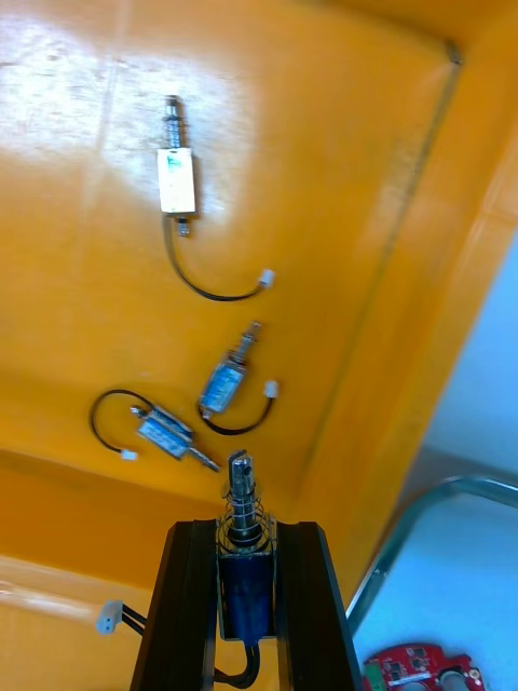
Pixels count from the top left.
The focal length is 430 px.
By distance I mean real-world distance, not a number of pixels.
Between pixel <198, 390> and pixel <455, 390>, the distance is 14.5 centimeters.
Out of pixel <39, 124> and pixel <209, 452>, closest to the camera is pixel <39, 124>.
Pixel <499, 129> lies at roughly 15.1 centimeters from the camera.
Of pixel <406, 271> and pixel <455, 390>, the one with the larger depth is pixel <455, 390>.
The z-distance from the camera to pixel <178, 293> is 22.4 centimeters.
The photo places pixel <198, 390> at a depth of 23.8 centimeters.
